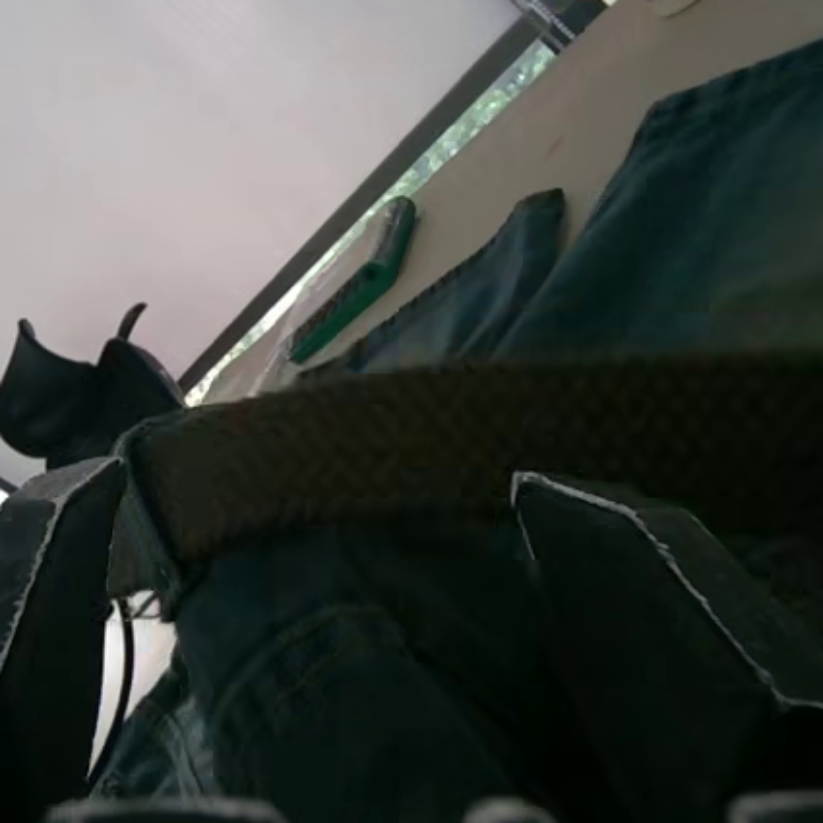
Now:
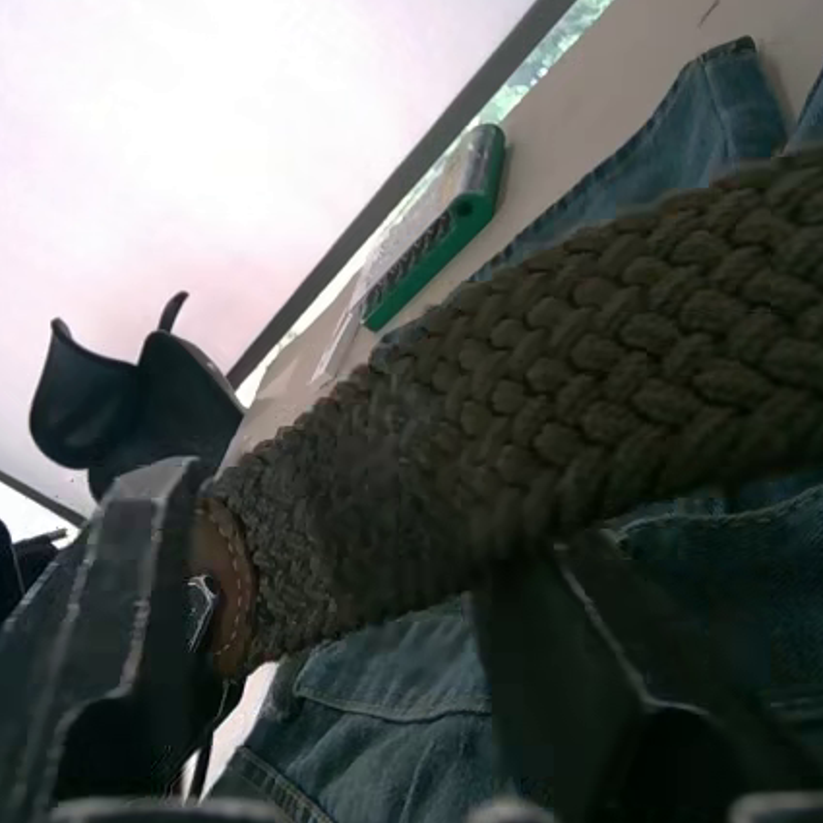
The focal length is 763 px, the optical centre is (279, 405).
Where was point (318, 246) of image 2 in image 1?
[266, 272]
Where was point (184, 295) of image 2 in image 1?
[143, 306]
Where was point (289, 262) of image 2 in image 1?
[239, 284]
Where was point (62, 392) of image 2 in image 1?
[25, 386]
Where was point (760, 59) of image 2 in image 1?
[564, 211]
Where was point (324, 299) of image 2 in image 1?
[269, 319]
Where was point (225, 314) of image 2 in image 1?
[180, 325]
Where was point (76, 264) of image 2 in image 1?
[44, 269]
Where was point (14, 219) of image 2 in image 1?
out of view
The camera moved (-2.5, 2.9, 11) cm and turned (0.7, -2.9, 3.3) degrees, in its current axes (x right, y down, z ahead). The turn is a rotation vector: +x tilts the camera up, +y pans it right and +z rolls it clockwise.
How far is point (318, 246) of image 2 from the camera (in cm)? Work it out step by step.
Same point in image 1: (266, 272)
Lens distortion: small
Corrected for the turn = (266, 272) rotated by (-0.7, 2.9, -3.3) degrees = (297, 281)
Disparity in y = 281 − 246 = 35 px
Pixels from centre = 281 − 405 = -124 px
Depth = (focal length × move down − pixels from centre × move ahead) / disparity = (763 × 2.9 − (-124) × 11) / 35 = (2212.7 − (-1364)) / 35 = 3576.7 / 35 = 102.2 cm
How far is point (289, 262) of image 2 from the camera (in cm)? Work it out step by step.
Same point in image 1: (239, 284)
Lens distortion: small
Corrected for the turn = (239, 284) rotated by (-0.7, 2.9, -3.3) degrees = (271, 295)
Disparity in y = 295 − 262 = 33 px
Pixels from centre = 295 − 405 = -110 px
Depth = (focal length × move down − pixels from centre × move ahead) / disparity = (763 × 2.9 − (-110) × 11) / 33 = (2212.7 − (-1210)) / 33 = 3422.7 / 33 = 103.7 cm
